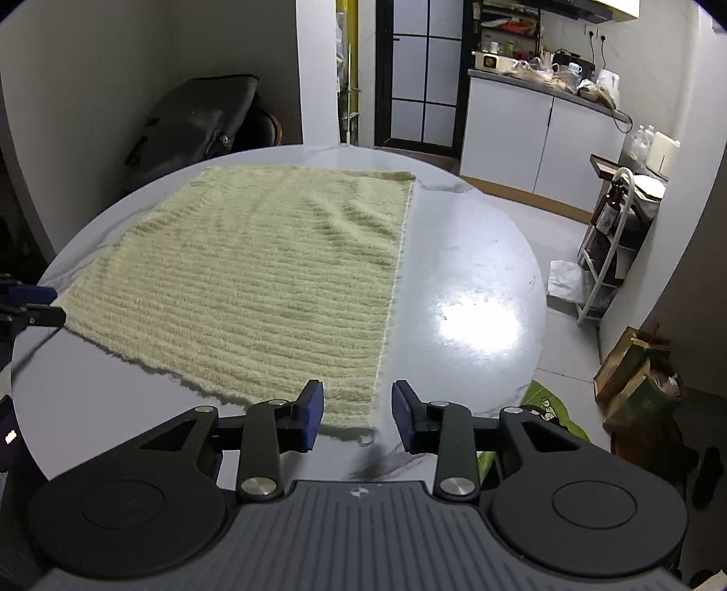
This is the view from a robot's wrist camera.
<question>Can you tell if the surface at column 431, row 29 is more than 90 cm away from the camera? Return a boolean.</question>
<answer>true</answer>
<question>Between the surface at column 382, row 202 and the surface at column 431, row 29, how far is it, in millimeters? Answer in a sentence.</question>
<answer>The distance of the surface at column 431, row 29 from the surface at column 382, row 202 is about 2332 mm.</answer>
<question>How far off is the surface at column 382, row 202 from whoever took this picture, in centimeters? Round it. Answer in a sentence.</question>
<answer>The distance between the lens and the surface at column 382, row 202 is 35 cm.</answer>
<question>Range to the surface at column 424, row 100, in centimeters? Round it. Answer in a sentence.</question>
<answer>Relative to the camera, the surface at column 424, row 100 sits at a depth of 213 cm.</answer>
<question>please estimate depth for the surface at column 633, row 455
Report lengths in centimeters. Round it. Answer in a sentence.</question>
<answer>The depth of the surface at column 633, row 455 is 76 cm.</answer>
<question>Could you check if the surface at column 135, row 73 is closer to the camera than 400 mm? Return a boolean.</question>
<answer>false</answer>
